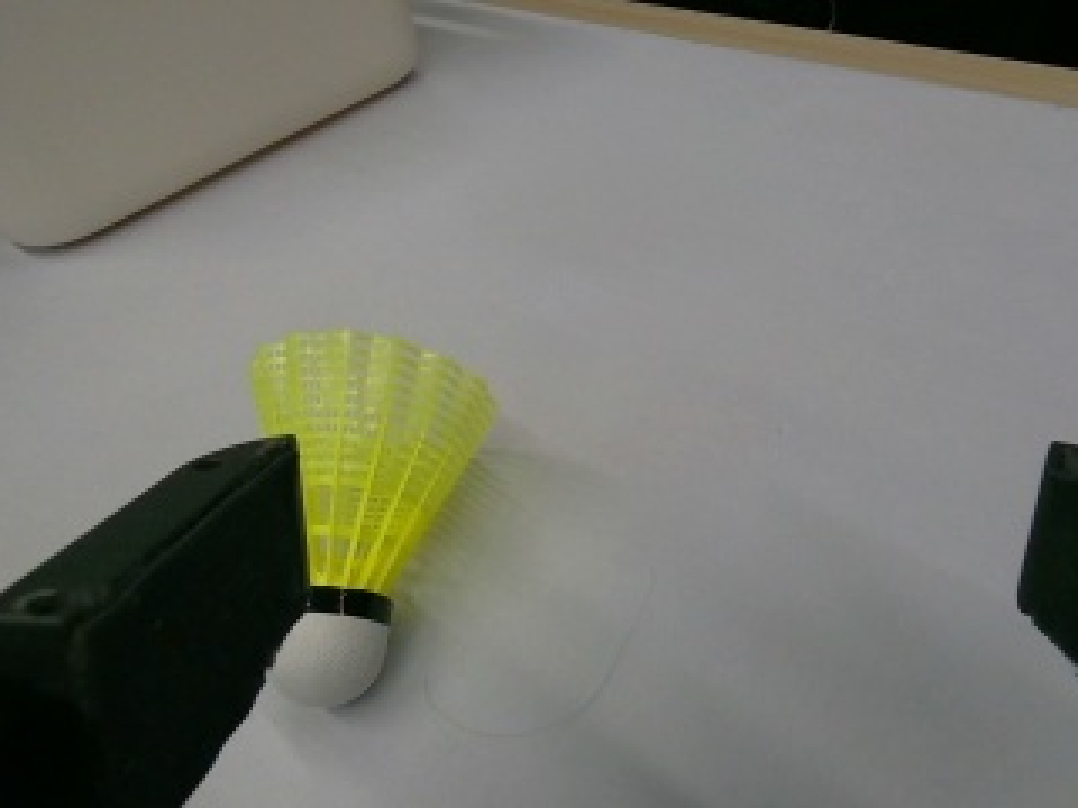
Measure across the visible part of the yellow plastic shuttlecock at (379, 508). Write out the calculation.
True size ~ 6.9 cm
Edges: (370, 335), (387, 631)
Apparent size = sqrt((387 - 370)**2 + (631 - 335)**2) = 296 px
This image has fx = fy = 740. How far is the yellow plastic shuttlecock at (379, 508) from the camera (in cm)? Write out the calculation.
Depth = focal length * true size / apparent size = 740 * 6.9 / 296 = 17.2 cm
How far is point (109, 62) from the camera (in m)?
0.308
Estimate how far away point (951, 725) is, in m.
0.148
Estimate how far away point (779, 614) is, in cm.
17.0
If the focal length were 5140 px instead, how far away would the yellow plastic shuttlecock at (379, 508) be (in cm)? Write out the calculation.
Depth = focal length * true size / apparent size = 5140 * 6.9 / 296 = 119.8 cm
